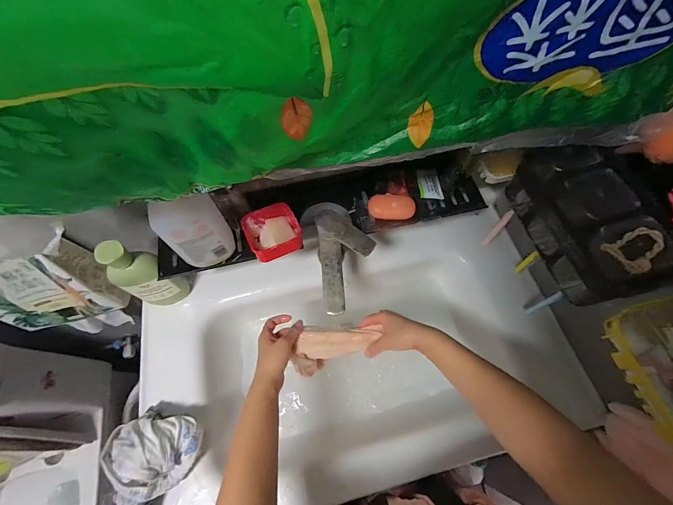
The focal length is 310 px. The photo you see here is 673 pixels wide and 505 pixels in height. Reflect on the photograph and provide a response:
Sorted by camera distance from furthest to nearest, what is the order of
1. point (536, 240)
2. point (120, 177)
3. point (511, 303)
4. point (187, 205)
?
1. point (511, 303)
2. point (536, 240)
3. point (187, 205)
4. point (120, 177)

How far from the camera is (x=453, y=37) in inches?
8.40

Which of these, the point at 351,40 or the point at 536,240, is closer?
the point at 351,40

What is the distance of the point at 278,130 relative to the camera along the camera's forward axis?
231mm

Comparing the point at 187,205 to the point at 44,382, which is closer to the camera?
the point at 187,205

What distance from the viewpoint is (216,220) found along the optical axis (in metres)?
0.473

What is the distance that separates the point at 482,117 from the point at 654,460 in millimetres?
575

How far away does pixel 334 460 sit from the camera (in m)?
0.534

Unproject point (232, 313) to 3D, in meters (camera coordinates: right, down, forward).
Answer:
(-0.233, 0.138, 0.691)

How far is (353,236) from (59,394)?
2.950 ft

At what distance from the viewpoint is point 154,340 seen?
1.987 ft

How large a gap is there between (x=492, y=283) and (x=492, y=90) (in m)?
0.508

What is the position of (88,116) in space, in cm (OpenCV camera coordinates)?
(-14.2, -7.8, 17.5)

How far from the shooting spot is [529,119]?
0.961 feet

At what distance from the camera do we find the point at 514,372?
2.031 feet

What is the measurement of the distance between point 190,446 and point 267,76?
1.810 feet

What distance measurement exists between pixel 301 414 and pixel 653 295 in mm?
614

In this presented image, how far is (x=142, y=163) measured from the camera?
22.9 cm

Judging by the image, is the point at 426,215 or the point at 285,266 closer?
the point at 426,215

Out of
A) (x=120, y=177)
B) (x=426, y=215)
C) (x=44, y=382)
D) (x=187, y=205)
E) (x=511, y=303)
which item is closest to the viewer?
(x=120, y=177)

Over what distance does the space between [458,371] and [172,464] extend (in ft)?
1.494

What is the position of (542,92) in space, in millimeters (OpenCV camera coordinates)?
(183, -142, 272)

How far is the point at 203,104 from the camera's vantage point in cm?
19.2
